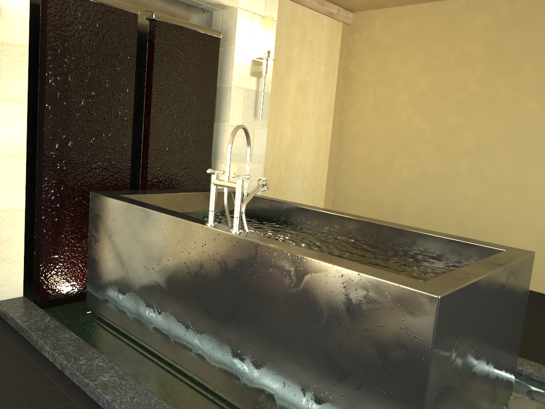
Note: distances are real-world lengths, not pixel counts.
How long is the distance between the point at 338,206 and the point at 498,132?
194cm

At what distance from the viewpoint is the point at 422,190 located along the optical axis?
16.2 ft

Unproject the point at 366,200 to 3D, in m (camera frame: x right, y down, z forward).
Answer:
(1.08, 0.04, 5.39)

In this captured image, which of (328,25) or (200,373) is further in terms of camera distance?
(328,25)

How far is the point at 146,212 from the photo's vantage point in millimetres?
2395

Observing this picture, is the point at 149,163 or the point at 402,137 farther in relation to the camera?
the point at 402,137

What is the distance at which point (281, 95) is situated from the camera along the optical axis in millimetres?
4742

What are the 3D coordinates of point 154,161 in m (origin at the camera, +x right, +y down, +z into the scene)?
(-0.85, -0.26, 3.40)

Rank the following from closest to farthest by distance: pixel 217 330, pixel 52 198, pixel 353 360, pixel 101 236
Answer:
pixel 353 360
pixel 217 330
pixel 101 236
pixel 52 198

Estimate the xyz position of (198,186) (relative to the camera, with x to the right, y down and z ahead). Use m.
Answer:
(-0.59, -0.09, 3.74)

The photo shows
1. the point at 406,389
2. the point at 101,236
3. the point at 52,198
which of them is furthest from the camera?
the point at 52,198

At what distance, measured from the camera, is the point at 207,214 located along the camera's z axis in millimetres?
3023

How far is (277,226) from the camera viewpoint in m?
2.86

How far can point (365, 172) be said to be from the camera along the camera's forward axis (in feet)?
17.7

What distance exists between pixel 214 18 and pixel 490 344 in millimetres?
3218

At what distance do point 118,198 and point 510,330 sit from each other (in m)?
2.06

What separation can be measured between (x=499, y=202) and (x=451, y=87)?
48.4 inches

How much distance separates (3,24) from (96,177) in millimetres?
1017

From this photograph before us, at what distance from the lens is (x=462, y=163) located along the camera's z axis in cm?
465

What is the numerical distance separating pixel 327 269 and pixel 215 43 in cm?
255

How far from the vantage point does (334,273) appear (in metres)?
1.63

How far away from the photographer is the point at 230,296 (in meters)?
1.99

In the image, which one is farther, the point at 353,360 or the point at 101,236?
the point at 101,236
